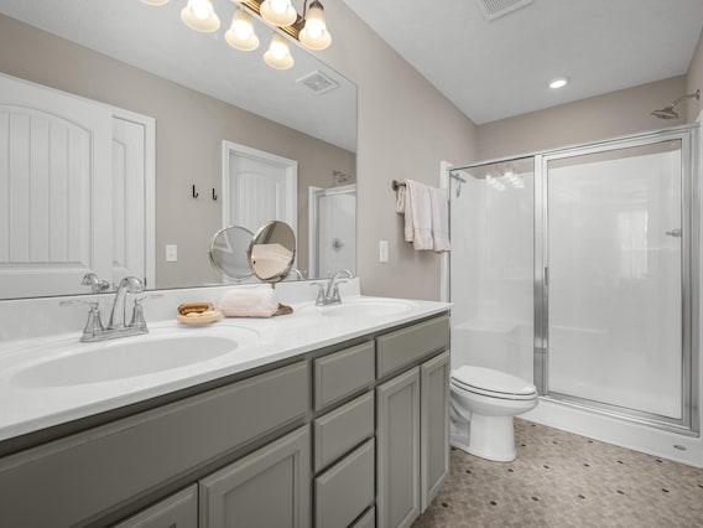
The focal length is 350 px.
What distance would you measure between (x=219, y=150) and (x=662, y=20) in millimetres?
2463

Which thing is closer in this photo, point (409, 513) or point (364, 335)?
point (364, 335)

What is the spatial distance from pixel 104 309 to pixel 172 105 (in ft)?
2.29

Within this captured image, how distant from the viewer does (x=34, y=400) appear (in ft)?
1.65

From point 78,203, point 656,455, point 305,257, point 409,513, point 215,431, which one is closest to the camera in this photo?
point 215,431

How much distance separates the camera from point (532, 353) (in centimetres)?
254

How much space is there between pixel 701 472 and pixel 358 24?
2.94m

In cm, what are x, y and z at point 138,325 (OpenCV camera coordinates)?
(-60, 17, 98)

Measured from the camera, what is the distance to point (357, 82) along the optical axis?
1917mm

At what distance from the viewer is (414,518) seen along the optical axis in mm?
1328

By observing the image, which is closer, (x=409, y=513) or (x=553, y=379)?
(x=409, y=513)

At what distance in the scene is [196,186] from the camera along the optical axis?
1.24 meters

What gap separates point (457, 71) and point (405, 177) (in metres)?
0.88

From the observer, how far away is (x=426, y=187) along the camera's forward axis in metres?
2.32

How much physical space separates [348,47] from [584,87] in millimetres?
1963

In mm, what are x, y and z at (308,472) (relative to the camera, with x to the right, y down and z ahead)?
(-106, 516, 868)

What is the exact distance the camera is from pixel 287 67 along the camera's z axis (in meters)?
1.57

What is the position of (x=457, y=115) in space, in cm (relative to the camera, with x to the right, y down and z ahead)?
(91, -128, 305)

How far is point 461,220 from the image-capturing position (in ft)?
9.37

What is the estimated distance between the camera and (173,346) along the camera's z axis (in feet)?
3.15

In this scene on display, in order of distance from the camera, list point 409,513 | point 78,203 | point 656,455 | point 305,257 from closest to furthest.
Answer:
point 78,203, point 409,513, point 305,257, point 656,455

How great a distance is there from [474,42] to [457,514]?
8.23 feet

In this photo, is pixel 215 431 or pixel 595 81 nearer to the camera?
pixel 215 431
